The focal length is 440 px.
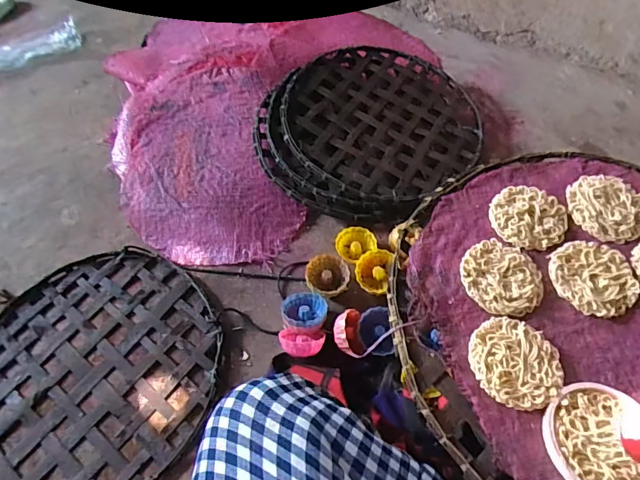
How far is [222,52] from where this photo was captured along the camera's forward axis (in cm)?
86.0

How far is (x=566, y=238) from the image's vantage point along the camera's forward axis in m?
0.451

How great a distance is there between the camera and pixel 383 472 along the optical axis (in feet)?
1.389

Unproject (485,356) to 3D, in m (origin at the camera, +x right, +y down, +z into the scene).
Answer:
(0.142, 0.100, 0.376)

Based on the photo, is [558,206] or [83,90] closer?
[558,206]

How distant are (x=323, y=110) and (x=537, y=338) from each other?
21.48 inches

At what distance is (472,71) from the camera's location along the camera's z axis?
0.935 m

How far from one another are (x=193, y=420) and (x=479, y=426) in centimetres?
36.4

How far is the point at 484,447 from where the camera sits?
0.348m

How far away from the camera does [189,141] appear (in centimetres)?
77.3

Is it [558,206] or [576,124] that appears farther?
[576,124]

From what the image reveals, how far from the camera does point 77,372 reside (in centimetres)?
60.8

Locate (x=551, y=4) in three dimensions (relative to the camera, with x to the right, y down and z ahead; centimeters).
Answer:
(45.5, -46.3, 86.3)

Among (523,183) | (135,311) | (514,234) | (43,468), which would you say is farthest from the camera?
(135,311)

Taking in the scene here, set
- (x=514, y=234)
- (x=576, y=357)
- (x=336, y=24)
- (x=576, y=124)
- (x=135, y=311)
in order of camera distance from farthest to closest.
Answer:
1. (x=336, y=24)
2. (x=576, y=124)
3. (x=135, y=311)
4. (x=514, y=234)
5. (x=576, y=357)

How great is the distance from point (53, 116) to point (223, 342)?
610mm

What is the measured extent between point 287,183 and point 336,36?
16.63 inches

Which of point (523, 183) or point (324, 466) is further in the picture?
point (523, 183)

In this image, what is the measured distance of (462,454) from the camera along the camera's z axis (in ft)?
1.124

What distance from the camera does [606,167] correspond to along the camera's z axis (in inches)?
19.20

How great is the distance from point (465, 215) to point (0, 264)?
2.330 feet

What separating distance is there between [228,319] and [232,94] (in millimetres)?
427

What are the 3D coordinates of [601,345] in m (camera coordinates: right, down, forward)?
(0.252, 0.094, 0.393)
